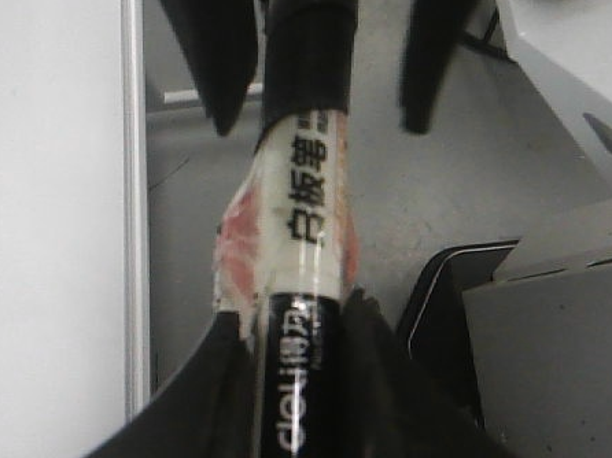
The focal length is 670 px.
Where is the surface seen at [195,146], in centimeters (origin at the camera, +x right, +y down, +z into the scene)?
(-17.3, -13.0, 105.2)

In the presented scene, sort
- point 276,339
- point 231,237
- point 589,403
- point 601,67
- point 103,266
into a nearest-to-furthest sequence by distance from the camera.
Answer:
1. point 276,339
2. point 231,237
3. point 601,67
4. point 103,266
5. point 589,403

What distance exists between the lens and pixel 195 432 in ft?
0.243

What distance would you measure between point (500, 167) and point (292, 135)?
0.947m

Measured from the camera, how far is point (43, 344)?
13.67 inches

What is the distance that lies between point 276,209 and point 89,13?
14.16 inches

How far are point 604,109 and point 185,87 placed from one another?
0.762 meters

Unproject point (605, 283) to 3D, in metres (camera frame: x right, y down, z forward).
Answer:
(0.245, 0.044, 0.560)

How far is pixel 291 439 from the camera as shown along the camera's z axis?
104 millimetres

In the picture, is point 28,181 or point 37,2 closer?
point 28,181

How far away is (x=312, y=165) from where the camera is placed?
125 millimetres

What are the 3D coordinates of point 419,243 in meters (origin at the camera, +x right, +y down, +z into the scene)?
(0.166, 0.021, 0.995)

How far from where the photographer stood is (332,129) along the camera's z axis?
13.0cm

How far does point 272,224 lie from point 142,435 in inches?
2.13

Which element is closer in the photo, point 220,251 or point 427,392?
point 427,392

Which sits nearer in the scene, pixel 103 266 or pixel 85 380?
pixel 85 380

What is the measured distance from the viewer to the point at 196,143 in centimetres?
105.3

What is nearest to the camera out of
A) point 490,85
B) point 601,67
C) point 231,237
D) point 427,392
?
point 427,392

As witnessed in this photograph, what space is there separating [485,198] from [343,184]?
36.22 inches

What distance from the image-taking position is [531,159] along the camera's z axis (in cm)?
102.7

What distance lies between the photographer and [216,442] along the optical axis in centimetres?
7.3

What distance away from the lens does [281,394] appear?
10.7cm

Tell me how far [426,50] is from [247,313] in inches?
2.20
